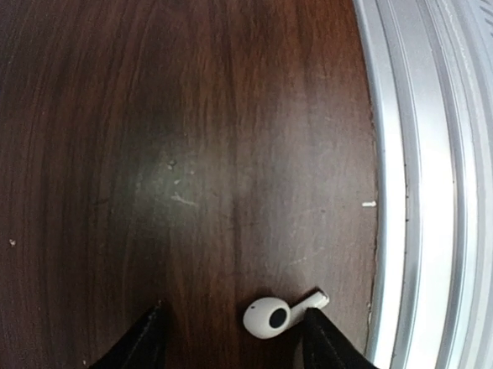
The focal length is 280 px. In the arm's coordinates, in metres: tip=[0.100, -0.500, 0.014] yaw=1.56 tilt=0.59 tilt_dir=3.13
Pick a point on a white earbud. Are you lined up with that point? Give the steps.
White earbud: pixel (268, 318)
Where the gripper would land: (234, 320)
Gap right in the picture ≈ 0.012 m
Gap up in the picture ≈ 0.002 m
Picture right, in the arm's axes = (cos(yaw), sin(yaw)) = (cos(1.56), sin(1.56)) = (0.011, 1.000)
Picture up, in the arm's axes = (-sin(yaw), cos(yaw)) = (-1.000, 0.011)
Move = gap right * picture right + gap up * picture up = 0.012 * (0.011, 1.000) + 0.002 * (-1.000, 0.011) = (-0.002, 0.012) m
Target = tip + move = (0.100, -0.500) + (-0.002, 0.012) = (0.098, -0.488) m
Length of the move = sqrt((-0.002)^2 + 0.012^2) = 0.012 m
Lined up (within 0.02 m)? 0.012 < 0.02, so yes
